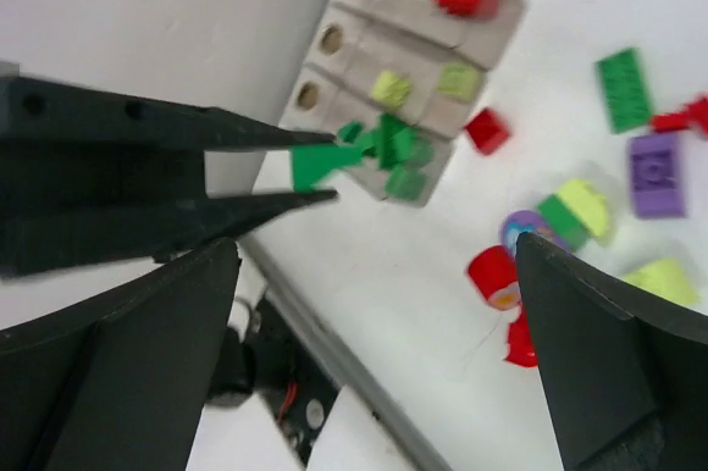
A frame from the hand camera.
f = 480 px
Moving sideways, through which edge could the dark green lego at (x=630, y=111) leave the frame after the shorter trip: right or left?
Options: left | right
right
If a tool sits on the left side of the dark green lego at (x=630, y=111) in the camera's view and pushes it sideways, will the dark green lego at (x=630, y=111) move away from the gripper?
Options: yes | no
yes
